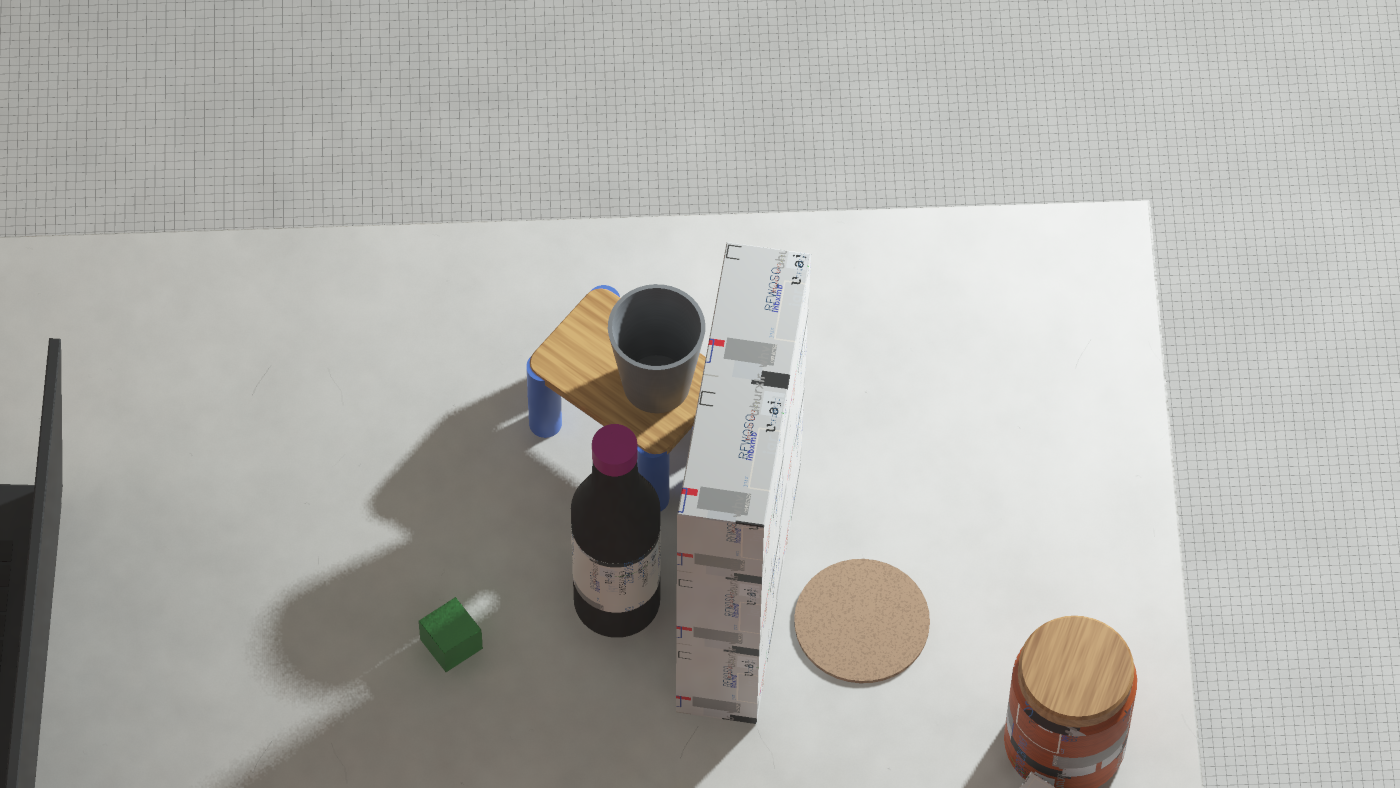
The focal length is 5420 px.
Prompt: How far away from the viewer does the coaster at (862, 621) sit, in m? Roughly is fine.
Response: 3.7 metres

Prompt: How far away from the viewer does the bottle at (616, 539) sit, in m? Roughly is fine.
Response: 3.6 metres

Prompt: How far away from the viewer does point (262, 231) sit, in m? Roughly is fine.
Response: 3.9 metres

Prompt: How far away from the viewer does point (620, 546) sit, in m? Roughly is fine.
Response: 3.6 metres

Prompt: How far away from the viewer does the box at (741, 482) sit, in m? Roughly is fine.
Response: 3.4 metres

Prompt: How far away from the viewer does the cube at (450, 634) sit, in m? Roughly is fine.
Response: 3.7 metres

